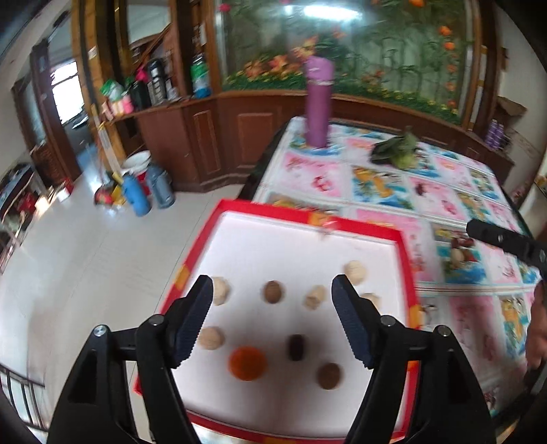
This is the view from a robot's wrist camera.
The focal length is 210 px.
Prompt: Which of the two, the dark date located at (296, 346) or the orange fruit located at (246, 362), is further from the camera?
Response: In this photo, of the dark date located at (296, 346) and the orange fruit located at (246, 362), the more distant one is the dark date.

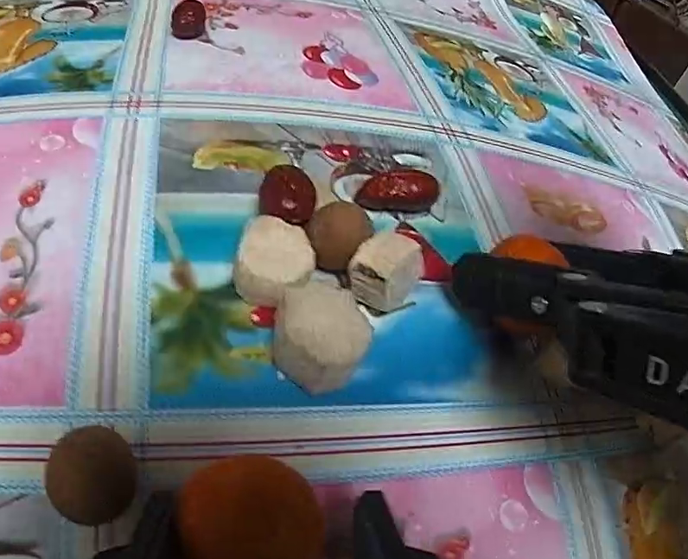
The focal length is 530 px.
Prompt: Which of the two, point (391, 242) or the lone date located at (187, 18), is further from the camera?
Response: In this photo, of point (391, 242) and the lone date located at (187, 18), the more distant one is the lone date located at (187, 18).

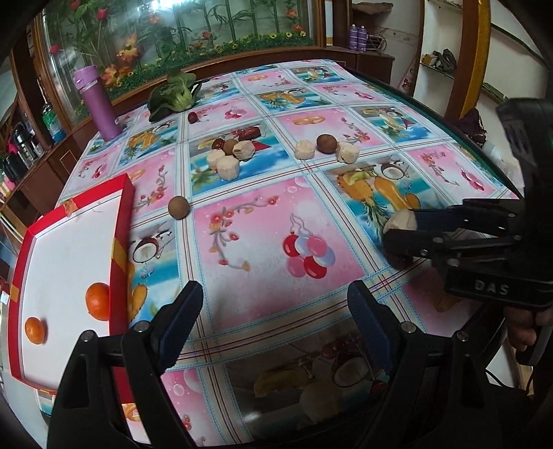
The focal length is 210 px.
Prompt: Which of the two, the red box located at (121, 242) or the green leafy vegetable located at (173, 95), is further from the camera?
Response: In this photo, of the red box located at (121, 242) and the green leafy vegetable located at (173, 95), the more distant one is the green leafy vegetable.

